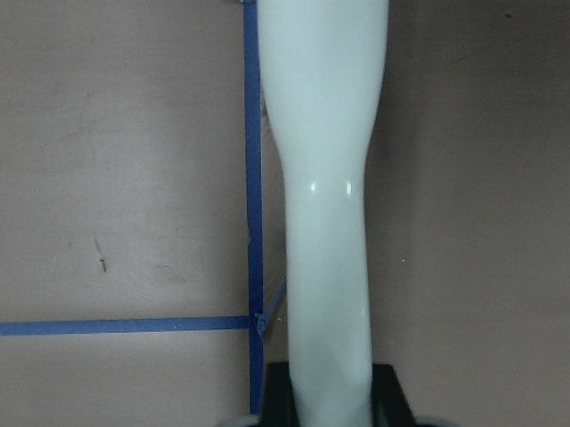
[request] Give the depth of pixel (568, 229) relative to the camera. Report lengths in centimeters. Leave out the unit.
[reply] 34.9
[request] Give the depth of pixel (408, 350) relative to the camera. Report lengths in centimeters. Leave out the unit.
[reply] 36.7
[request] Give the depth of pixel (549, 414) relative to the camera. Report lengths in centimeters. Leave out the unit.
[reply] 38.3
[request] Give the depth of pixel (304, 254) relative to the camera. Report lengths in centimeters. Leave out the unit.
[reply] 15.7
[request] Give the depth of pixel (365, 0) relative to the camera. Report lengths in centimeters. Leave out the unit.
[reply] 15.6
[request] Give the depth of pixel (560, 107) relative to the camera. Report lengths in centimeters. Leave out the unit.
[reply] 33.0
